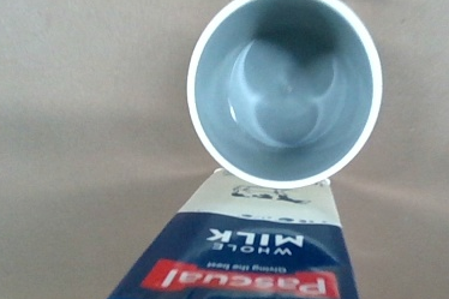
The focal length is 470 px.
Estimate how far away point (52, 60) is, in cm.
28.1
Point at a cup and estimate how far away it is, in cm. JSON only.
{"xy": [286, 97], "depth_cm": 27.4}
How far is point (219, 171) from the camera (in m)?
0.262
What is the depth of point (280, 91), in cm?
27.3
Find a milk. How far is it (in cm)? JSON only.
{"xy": [253, 285], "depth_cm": 12.7}
